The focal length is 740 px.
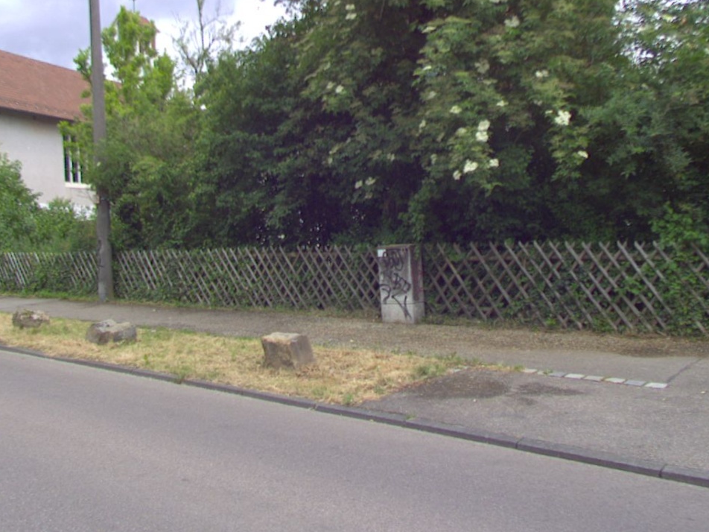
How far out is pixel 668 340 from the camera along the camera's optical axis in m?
9.35

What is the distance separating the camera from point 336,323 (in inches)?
471

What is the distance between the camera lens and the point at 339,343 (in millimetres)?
9779

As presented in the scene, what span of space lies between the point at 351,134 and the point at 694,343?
19.4 feet

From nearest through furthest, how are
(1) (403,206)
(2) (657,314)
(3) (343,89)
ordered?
(2) (657,314), (3) (343,89), (1) (403,206)

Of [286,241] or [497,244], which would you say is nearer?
[497,244]

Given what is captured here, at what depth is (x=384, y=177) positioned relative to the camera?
1243 cm

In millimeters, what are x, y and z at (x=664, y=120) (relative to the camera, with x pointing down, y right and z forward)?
(-1718, 3734, 9164)

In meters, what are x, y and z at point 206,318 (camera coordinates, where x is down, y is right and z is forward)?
(0.91, -2.65, 13.19)

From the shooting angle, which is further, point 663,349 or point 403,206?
point 403,206

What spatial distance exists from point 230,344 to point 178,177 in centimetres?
596

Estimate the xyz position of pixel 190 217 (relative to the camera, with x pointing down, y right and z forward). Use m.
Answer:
(-0.98, -3.47, 15.49)

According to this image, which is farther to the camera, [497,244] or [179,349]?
[497,244]

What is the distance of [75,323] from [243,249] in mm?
3507

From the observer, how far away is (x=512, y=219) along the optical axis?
10.8 m

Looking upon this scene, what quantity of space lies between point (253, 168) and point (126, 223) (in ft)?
15.5

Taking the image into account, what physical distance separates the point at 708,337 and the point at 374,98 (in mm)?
6152

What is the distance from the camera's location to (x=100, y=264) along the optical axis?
16.4 m

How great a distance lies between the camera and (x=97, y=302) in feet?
54.9

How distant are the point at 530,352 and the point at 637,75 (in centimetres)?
462

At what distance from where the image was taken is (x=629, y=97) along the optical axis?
9.12 metres

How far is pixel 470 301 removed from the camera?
36.1 feet

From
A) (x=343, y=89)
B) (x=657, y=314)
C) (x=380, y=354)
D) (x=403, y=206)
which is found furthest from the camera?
(x=403, y=206)
